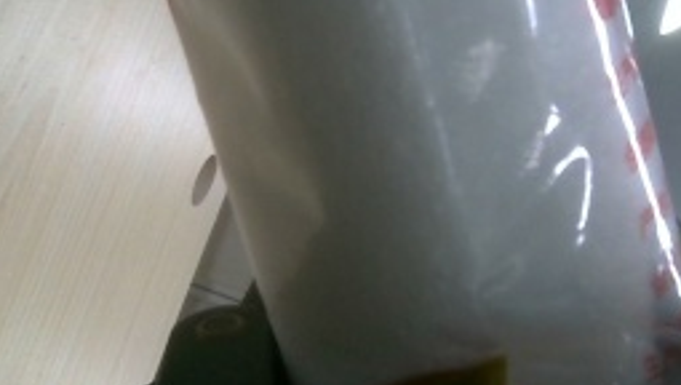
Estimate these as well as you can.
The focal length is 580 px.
What's the extra depth of the spot at (129, 121) beyond the spot at (423, 223)? In millimetres, please. No need to be exact.
281
What's the distance from my viewpoint to the spot at (62, 30)? In millimetres, please. No need to be exact.
267
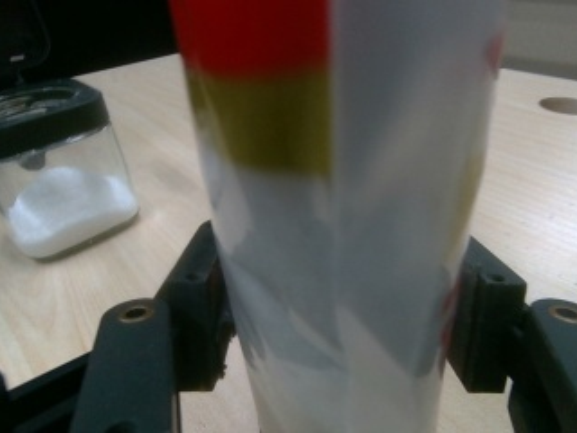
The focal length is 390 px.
What's the extra depth of the spot at (78, 325) beyond the spot at (375, 340)? In millimetres, please. No need to be exact.
128
What's the distance from my viewpoint to the spot at (503, 336)? In millimetres, please. No need to be exact.
70
